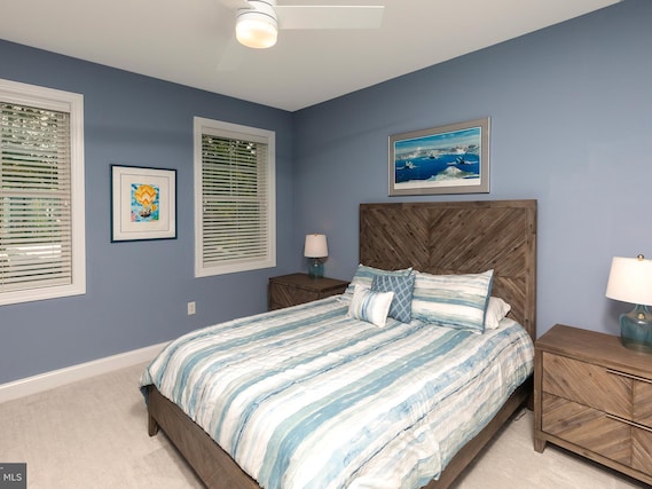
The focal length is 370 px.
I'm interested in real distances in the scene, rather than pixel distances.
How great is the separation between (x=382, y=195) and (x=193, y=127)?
81.1 inches

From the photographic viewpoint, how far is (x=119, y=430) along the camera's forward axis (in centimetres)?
240

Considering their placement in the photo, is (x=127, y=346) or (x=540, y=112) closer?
(x=540, y=112)

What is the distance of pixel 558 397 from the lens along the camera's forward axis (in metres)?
2.20

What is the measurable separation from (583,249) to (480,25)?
5.53 feet

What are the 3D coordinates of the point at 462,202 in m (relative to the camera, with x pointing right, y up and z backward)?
(1.12, 0.35, -3.08)

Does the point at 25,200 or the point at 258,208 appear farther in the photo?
the point at 258,208

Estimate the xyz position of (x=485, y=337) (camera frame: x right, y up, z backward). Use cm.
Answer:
(103, -60, -243)

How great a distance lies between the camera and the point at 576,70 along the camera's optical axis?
2544mm

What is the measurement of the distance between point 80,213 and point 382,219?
2694 mm

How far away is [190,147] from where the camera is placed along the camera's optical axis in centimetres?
375

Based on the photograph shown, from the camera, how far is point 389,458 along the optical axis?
144 cm

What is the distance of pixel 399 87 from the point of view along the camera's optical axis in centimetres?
352

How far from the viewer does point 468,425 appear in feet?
6.20

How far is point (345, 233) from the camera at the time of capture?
4131 mm

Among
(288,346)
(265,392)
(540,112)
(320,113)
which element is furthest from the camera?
(320,113)

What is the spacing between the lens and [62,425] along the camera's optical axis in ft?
7.98

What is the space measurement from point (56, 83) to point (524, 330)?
409cm

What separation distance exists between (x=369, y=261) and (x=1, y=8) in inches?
132

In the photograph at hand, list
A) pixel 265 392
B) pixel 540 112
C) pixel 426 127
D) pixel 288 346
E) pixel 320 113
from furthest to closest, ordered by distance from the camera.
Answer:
1. pixel 320 113
2. pixel 426 127
3. pixel 540 112
4. pixel 288 346
5. pixel 265 392

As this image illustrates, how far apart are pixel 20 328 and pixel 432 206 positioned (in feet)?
11.5

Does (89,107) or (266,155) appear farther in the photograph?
(266,155)

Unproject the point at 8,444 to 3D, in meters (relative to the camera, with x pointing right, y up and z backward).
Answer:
(-1.96, -1.24, -2.21)
